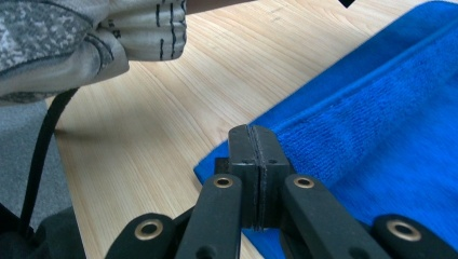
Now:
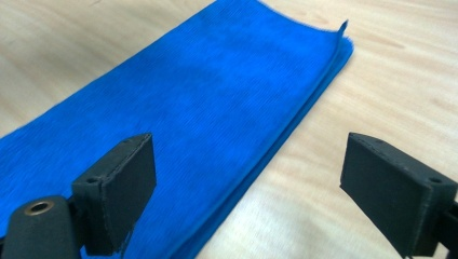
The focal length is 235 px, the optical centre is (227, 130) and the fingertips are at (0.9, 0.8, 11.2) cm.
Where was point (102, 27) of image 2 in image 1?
[291, 42]
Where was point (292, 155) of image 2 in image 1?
out of view
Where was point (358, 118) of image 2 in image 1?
out of view
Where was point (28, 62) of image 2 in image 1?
[234, 66]
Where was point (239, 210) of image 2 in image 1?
out of view
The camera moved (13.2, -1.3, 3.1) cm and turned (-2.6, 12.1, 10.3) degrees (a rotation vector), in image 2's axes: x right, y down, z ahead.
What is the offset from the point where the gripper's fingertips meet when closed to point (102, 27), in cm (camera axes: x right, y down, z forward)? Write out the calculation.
Same point in image 1: (291, 42)
Lens distortion: small
With the camera's turn undone = (291, 42) rotated by (2.6, -12.1, -10.3) degrees = (223, 27)
Shift in x = 223 − 102 = 121 px
Pixels from centre = 223 − 227 = -4 px
Depth = (focal length × move right − pixels from centre × move ahead) / shift = (235 × 13.2 − (-4) × 3.1) / 121 = (3102 − (-12.4)) / 121 = 3114.4 / 121 = 25.7 cm
Right of the camera ≈ -13.9 cm
Down from the camera ≈ -11.3 cm
From the fingertips = (right, down, depth) − fingertips = (-13.9, -11.3, 25.7) − (0.9, 0.8, 11.2) = (-14.8, -12.1, 14.5) cm
Between the fingers? no
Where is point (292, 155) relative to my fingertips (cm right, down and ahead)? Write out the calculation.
Same point in image 1: out of view, so can't triangulate
Depth by eye ≈ 15.3 cm
Right of the camera = (x − centre x) × depth / focal length = (292 − 227) × 15.3 / 235 = 4.2 cm
Down from the camera = (y − centre y) × depth / focal length = (155 − 130) × 15.3 / 235 = 1.6 cm
From the fingertips = (right, down, depth) − fingertips = (4.2, 1.6, 15.3) − (0.9, 0.8, 11.2) = (3.3, 0.8, 4.1) cm
Between the fingers? no
